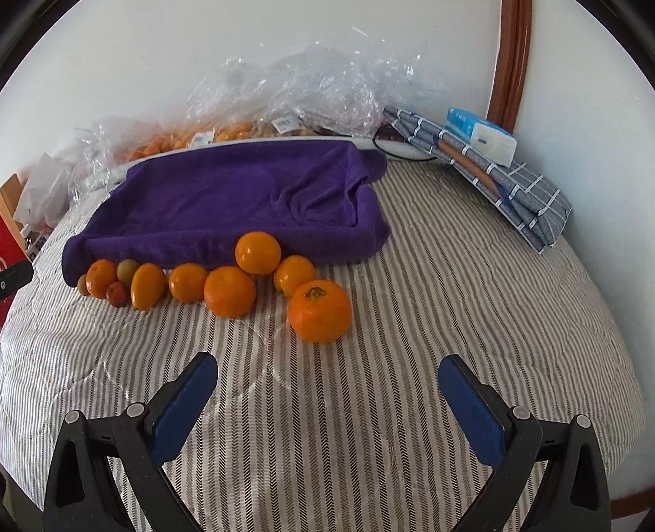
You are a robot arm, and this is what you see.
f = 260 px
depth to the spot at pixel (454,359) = 3.8 in
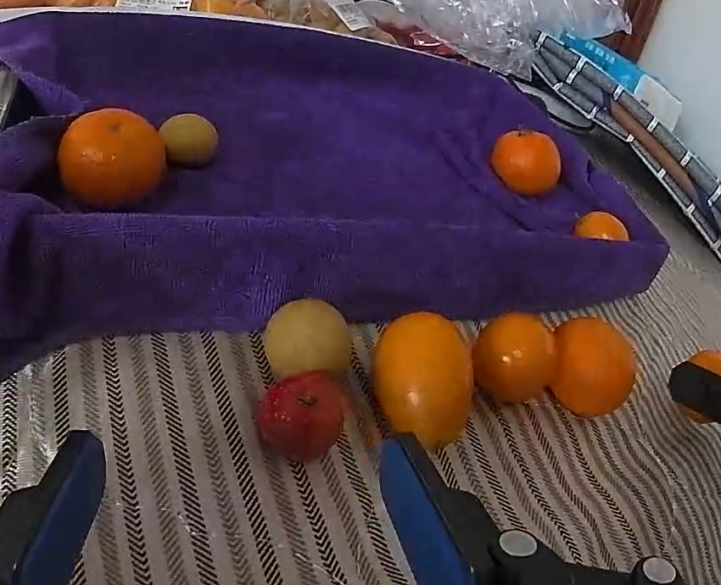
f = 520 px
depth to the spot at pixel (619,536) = 6.2 in
